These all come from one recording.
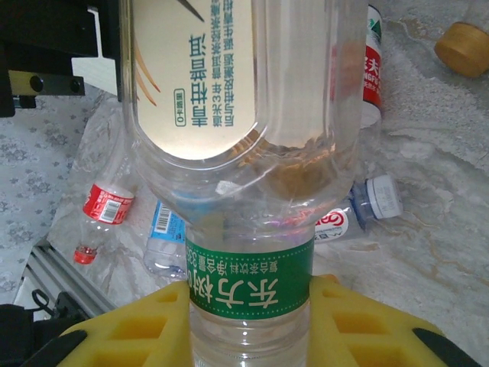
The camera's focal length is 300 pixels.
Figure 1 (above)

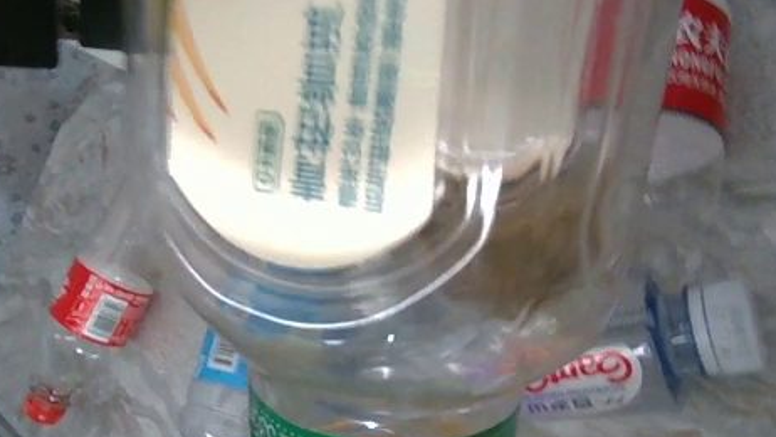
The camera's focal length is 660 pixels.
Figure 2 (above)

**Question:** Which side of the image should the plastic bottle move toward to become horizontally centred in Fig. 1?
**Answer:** right

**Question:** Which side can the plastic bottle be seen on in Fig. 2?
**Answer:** right

